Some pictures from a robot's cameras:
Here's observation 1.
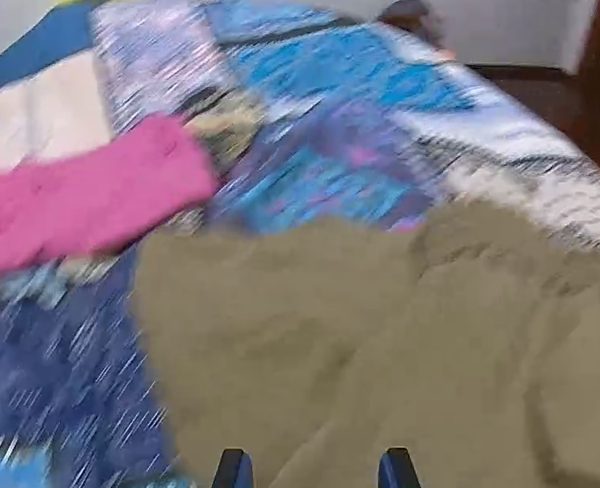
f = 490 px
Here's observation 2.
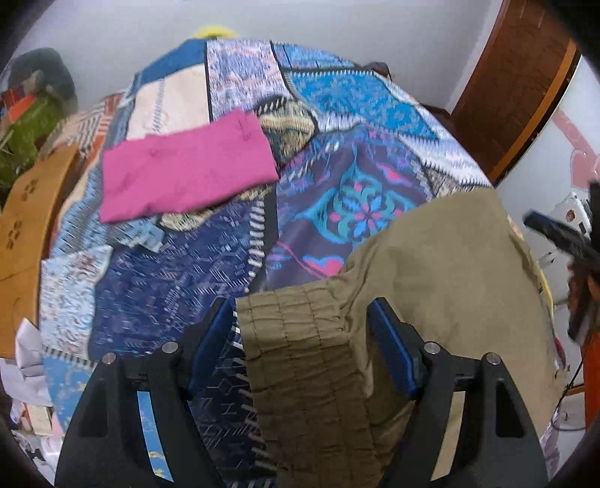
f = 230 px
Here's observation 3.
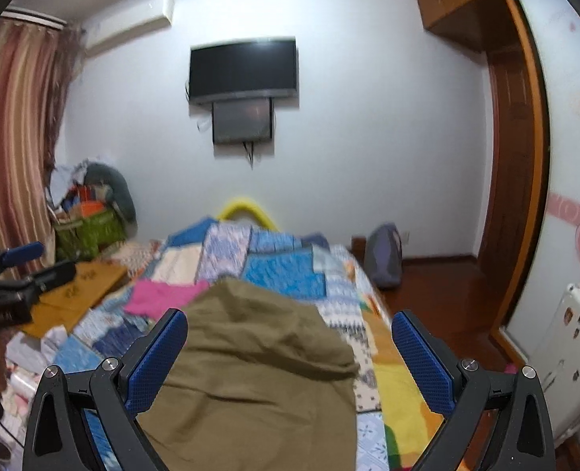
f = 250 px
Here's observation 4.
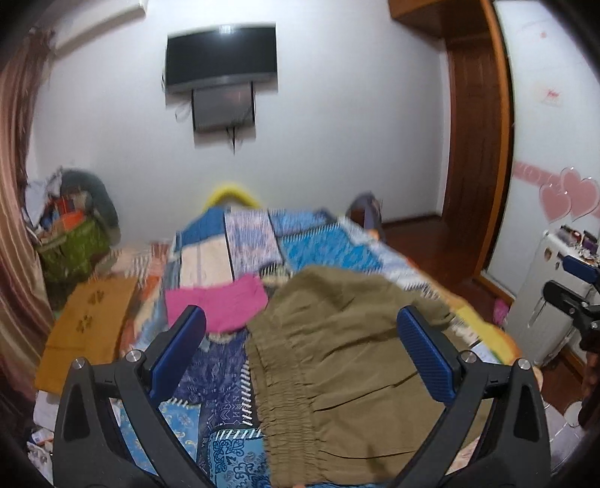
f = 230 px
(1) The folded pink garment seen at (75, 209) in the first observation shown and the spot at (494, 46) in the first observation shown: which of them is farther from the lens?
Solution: The spot at (494, 46) in the first observation shown
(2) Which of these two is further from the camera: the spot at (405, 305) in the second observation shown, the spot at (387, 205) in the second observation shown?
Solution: The spot at (387, 205) in the second observation shown
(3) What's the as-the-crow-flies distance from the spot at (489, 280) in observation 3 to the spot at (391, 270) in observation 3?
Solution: 108.3 cm
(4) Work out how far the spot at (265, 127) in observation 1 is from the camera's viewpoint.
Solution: 43.2 cm
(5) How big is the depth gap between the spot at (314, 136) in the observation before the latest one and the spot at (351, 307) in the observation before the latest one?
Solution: 100.1 cm
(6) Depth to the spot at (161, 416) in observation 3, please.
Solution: 21.4 cm
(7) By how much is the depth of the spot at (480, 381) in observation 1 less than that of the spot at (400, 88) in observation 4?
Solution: 133.2 cm
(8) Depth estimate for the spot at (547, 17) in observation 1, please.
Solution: 195.0 cm
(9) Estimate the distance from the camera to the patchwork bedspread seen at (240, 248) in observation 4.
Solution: 70.8 cm
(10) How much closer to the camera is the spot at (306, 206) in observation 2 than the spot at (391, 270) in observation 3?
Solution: 134.9 cm
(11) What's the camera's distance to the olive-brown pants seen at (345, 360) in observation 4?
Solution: 29.8 cm
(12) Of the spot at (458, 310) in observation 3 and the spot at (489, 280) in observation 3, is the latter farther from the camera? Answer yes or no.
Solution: Yes
